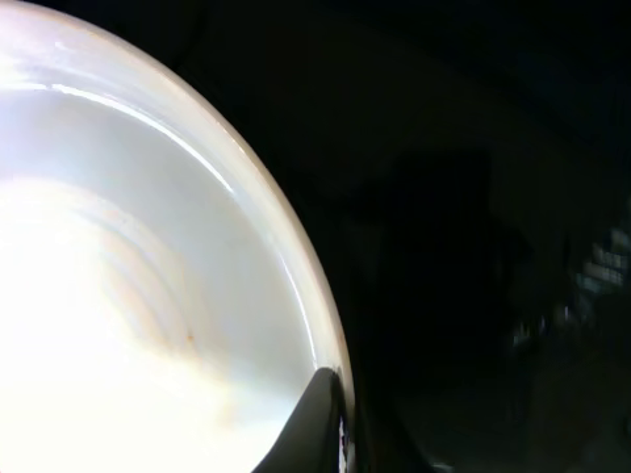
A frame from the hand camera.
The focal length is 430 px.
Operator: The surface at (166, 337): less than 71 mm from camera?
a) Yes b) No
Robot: b) No
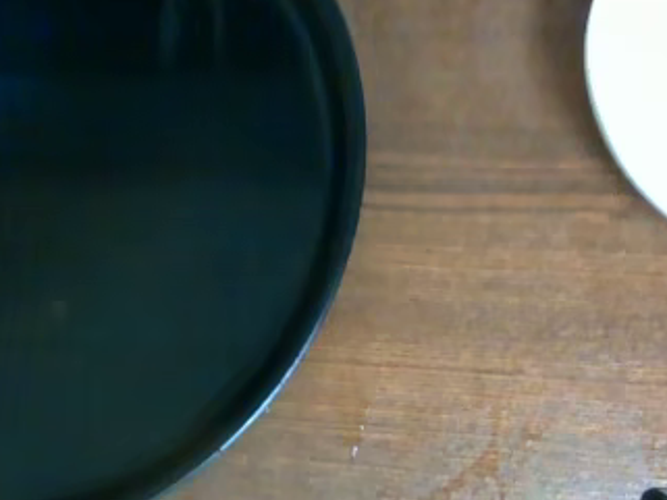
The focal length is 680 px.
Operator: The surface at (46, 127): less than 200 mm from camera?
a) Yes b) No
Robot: b) No
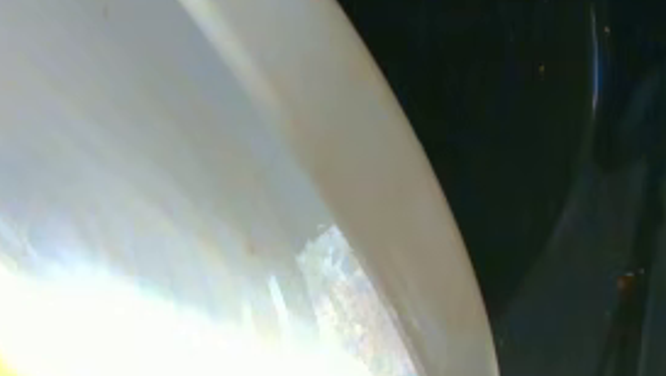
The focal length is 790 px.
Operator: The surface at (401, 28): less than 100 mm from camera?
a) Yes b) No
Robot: b) No
